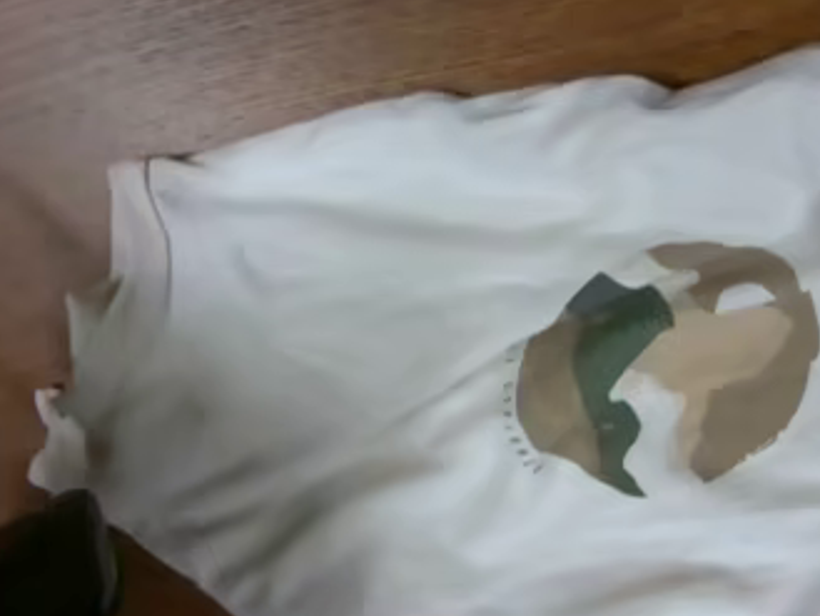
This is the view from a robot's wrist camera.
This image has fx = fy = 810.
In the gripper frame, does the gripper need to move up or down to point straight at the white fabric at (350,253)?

down

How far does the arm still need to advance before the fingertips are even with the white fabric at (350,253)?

around 165 millimeters

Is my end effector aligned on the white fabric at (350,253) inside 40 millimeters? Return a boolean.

false

